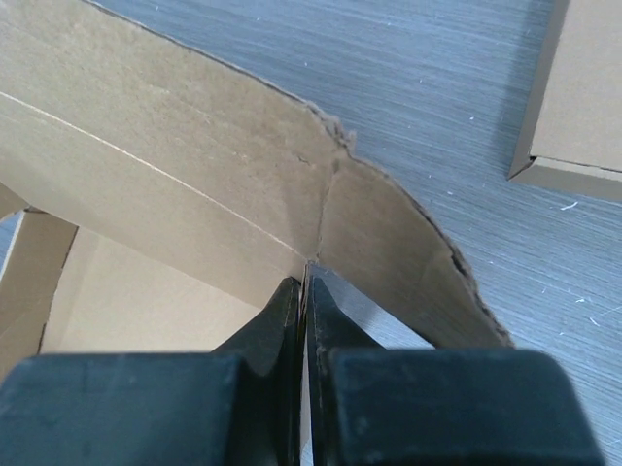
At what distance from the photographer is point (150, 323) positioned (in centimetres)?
34.1

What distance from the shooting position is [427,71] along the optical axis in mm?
323

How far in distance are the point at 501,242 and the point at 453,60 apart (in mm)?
157

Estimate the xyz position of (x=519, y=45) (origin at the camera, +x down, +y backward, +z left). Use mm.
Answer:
(-157, -307, -174)

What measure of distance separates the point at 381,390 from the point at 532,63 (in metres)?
0.36

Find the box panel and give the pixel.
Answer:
(185,165)

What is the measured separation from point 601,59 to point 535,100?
0.137ft

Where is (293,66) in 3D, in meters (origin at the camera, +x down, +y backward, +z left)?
(-0.159, -0.353, 0.011)

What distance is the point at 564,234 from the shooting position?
0.29 meters

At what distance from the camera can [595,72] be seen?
0.24 meters

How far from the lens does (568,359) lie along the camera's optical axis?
28.9cm

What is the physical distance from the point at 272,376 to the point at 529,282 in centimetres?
29.7

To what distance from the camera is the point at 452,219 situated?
313 millimetres

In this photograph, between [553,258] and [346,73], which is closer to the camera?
[553,258]

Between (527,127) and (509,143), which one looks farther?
(509,143)

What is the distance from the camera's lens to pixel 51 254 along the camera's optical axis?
1.134 feet

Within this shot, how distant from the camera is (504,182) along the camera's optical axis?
30.5 cm

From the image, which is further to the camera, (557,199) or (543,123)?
(557,199)
